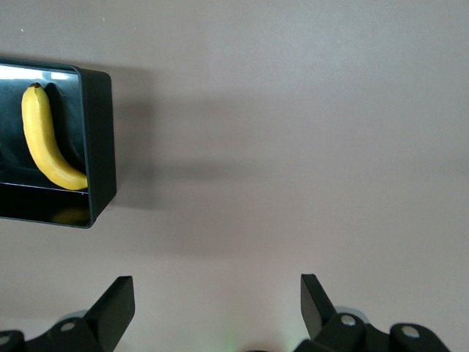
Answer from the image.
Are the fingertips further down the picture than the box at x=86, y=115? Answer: yes
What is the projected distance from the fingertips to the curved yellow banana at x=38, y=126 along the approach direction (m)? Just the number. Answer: 0.309
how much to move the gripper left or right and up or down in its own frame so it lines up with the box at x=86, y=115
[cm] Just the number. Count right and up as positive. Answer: (-19.4, 11.8)
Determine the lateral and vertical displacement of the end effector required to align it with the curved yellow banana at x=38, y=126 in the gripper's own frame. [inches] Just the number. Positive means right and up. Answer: (-12.1, 4.2)
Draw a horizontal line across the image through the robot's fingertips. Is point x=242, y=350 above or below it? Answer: below
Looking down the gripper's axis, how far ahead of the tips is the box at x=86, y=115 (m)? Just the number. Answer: 0.243
